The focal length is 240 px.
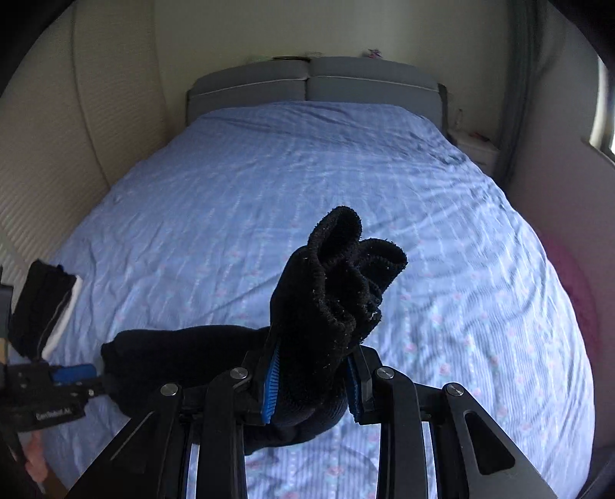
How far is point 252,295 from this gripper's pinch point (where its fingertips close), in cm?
28.6

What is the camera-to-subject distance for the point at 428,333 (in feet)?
1.107

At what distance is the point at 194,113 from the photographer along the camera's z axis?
136.1 centimetres

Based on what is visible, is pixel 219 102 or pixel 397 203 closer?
pixel 397 203

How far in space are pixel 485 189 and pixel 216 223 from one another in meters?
0.906

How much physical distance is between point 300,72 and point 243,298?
160.5 cm

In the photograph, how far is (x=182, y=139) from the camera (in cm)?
114.0

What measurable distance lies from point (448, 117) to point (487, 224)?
5.183ft

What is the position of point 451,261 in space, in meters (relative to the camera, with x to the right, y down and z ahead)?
(0.301, -0.004, 0.436)

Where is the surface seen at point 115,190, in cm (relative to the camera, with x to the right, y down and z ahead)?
(-88.7, -33.4, 78.0)

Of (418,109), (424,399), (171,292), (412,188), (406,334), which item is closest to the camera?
(424,399)

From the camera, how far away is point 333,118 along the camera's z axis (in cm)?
105.7

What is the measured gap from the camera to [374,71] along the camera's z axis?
116.7 cm

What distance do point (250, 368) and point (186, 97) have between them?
7.024 feet

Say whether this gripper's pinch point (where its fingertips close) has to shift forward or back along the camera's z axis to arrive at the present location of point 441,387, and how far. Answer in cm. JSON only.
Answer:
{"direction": "forward", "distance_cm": 14.9}

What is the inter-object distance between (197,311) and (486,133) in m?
2.403

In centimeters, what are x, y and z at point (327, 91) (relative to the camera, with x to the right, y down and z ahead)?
(12.2, -111.8, 123.5)

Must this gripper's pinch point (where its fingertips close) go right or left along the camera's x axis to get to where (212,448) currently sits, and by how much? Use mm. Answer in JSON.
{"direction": "left", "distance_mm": 24}

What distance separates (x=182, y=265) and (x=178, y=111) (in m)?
2.060

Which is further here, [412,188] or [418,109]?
[418,109]

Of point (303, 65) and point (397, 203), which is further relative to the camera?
point (303, 65)

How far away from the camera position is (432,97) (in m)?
1.160

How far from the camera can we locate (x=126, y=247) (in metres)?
0.500

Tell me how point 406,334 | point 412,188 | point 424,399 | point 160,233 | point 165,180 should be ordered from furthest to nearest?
1. point 165,180
2. point 412,188
3. point 160,233
4. point 406,334
5. point 424,399

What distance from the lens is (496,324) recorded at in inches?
13.05

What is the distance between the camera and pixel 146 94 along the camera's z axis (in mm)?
1276

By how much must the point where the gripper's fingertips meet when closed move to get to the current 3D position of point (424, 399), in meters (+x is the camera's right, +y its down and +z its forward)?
(0.037, 0.008, -0.068)
